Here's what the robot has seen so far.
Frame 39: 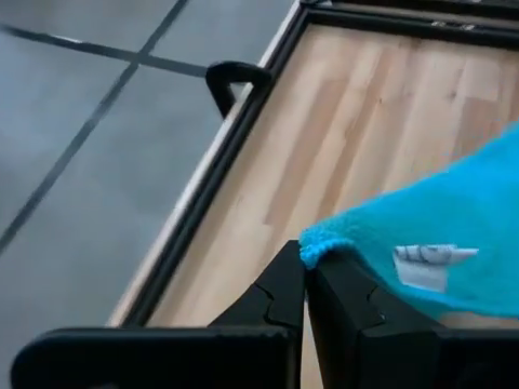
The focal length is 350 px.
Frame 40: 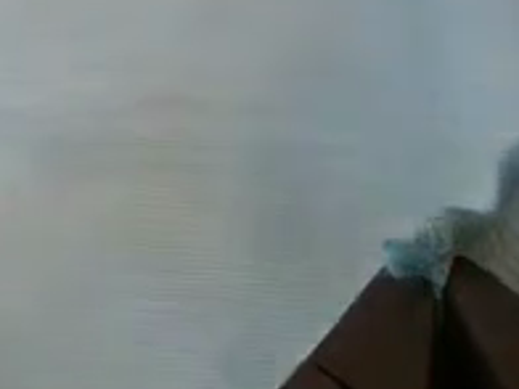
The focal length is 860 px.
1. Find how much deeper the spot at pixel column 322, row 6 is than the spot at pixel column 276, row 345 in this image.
Estimated 49 mm.
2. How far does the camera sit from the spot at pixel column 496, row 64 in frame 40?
About 275 mm.
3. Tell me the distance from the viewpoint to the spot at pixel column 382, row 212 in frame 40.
Close to 265 mm.
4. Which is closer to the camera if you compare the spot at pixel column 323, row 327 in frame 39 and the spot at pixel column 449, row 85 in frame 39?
The spot at pixel column 323, row 327 in frame 39, I think.
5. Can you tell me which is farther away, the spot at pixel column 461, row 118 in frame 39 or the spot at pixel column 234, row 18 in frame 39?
I think the spot at pixel column 234, row 18 in frame 39.
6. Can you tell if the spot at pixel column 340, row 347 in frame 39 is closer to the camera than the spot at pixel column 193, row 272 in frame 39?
yes
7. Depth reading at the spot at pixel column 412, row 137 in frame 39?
Approximately 408 mm.
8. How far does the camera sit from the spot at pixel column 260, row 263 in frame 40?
270 mm or so.
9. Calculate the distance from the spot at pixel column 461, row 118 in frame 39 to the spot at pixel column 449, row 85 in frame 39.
The distance is about 53 mm.
